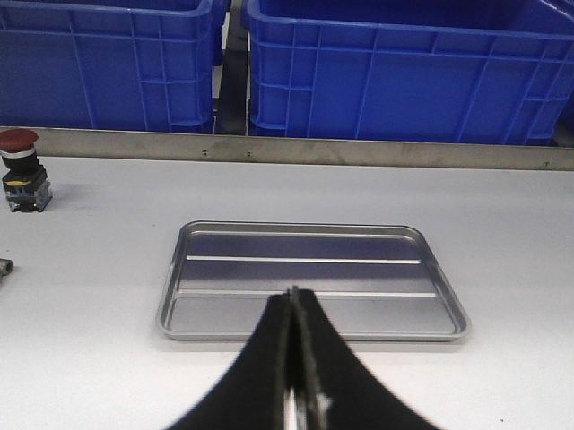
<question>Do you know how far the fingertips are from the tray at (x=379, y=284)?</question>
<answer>It's 28.2 cm.</answer>
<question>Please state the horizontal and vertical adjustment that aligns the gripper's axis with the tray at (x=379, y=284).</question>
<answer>You'd move 7.8 cm to the right and 12.9 cm down.</answer>
